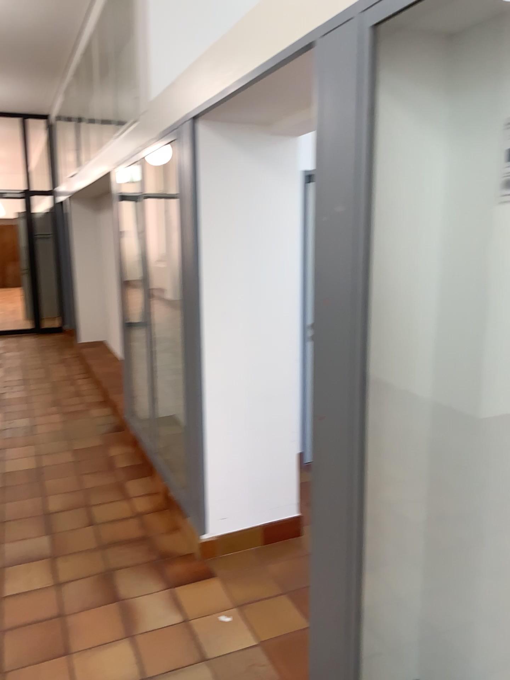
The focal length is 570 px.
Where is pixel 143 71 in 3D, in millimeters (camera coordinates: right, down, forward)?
(-667, -1575, 3412)

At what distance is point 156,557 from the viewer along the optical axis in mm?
2898

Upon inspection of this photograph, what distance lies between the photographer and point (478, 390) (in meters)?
1.61

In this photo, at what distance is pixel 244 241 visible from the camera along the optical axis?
2752 millimetres

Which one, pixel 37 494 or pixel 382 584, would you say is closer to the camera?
pixel 382 584

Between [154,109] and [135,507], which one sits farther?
[135,507]

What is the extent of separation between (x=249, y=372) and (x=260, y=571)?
0.98m

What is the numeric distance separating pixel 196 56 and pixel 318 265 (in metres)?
2.13

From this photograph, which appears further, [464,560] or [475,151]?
[464,560]

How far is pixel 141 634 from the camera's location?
233cm

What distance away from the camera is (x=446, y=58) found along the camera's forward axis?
160 centimetres

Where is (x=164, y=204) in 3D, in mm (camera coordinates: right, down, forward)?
(-667, -957, 4227)

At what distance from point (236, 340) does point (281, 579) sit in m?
1.18

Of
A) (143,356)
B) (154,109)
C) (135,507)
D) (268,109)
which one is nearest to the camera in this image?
(268,109)

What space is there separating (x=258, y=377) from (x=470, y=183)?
158cm

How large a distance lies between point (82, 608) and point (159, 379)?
164 centimetres

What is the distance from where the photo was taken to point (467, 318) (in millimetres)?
1623

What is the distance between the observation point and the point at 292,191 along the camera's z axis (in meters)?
2.79

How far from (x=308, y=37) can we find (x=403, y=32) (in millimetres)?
257

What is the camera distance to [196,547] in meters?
2.98

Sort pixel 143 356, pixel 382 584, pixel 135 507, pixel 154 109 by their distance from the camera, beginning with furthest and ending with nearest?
pixel 143 356, pixel 135 507, pixel 154 109, pixel 382 584

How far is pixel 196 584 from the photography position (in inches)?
106

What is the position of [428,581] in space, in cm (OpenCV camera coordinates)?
(57, 82, 186)
